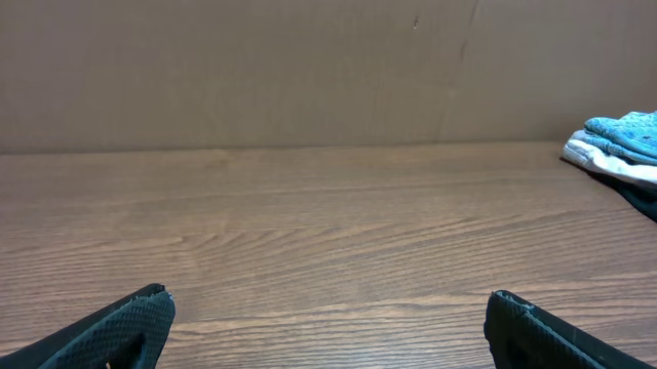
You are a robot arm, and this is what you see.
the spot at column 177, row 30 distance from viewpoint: 0.483 m.
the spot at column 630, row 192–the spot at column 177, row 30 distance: 0.729 m.
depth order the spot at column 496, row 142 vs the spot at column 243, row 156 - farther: The spot at column 496, row 142.
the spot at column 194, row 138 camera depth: 0.585 m.
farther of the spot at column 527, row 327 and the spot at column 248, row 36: The spot at column 248, row 36.
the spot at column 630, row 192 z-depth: 0.510 m.
